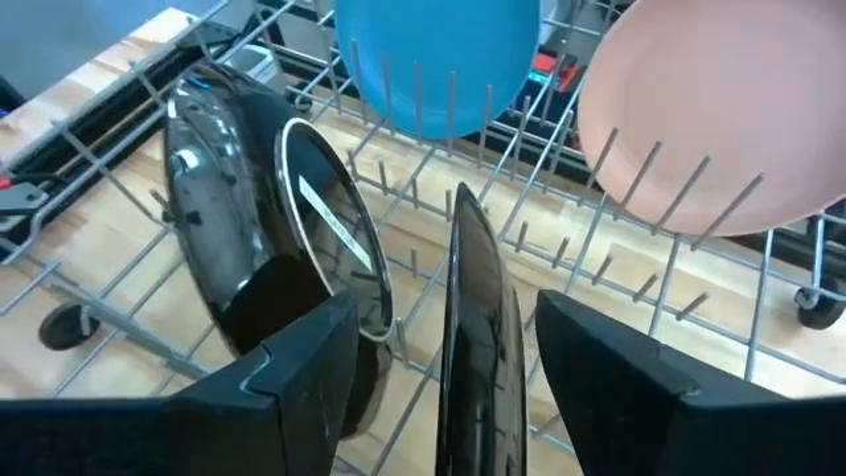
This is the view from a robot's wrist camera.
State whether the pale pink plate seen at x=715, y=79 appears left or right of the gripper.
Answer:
For the pale pink plate seen at x=715, y=79, it's right.
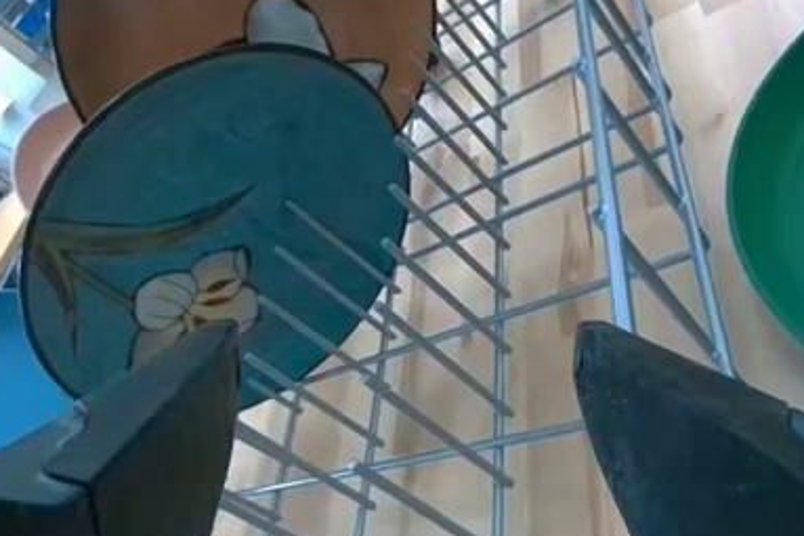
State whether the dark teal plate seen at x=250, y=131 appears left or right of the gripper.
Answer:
For the dark teal plate seen at x=250, y=131, it's left.
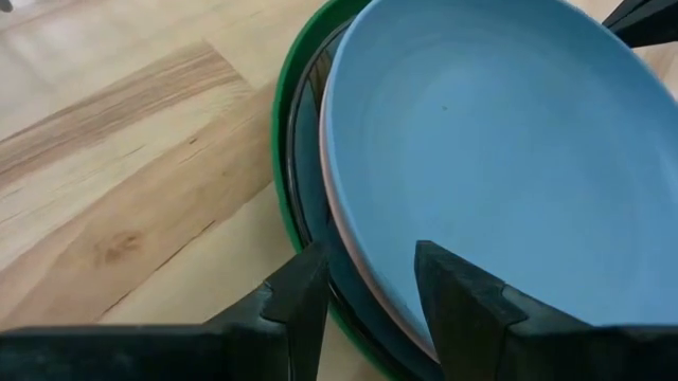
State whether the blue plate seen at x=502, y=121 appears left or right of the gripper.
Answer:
For the blue plate seen at x=502, y=121, it's right.
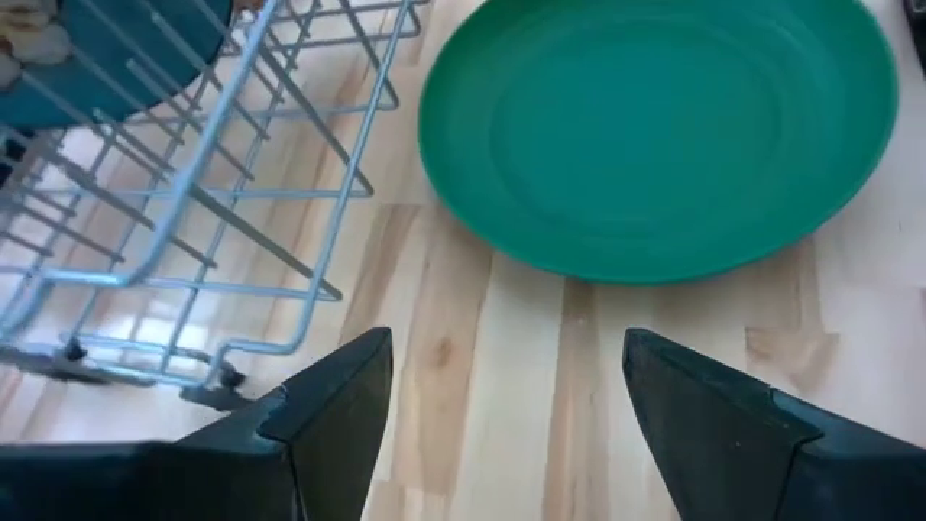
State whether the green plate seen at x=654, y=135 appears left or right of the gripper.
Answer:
For the green plate seen at x=654, y=135, it's right.
